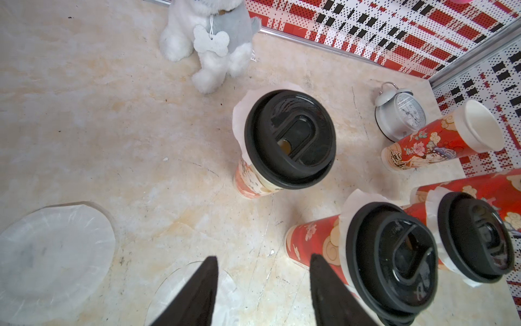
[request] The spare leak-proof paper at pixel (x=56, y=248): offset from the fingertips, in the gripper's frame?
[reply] Go 9.9 in left, 4.0 in down and 3.6 in forward.
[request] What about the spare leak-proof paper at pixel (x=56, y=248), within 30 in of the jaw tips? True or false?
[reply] true
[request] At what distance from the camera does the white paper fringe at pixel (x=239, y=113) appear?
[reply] Looks like 6.6 in.
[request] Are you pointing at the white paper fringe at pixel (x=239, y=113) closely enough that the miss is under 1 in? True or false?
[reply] false
